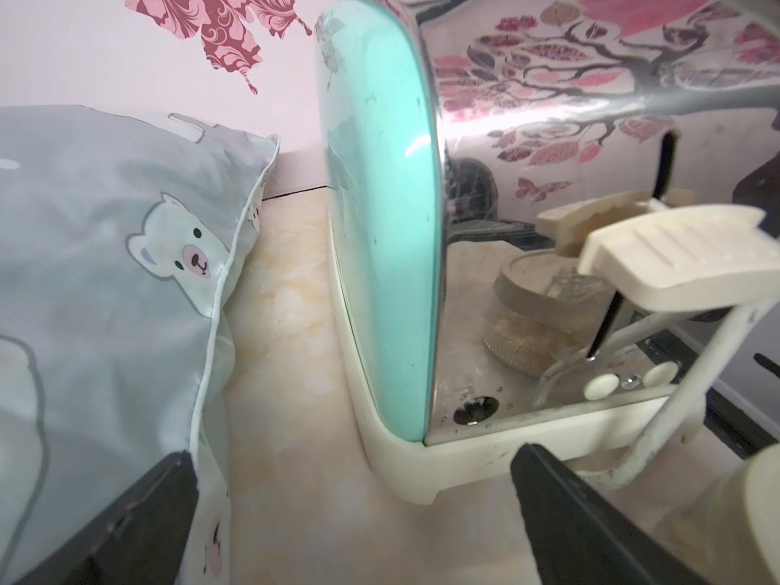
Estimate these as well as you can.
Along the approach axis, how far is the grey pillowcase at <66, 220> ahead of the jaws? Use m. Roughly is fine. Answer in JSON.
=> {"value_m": 0.08}
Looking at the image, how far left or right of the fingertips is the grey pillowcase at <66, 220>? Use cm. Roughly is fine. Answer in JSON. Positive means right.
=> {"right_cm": -13}
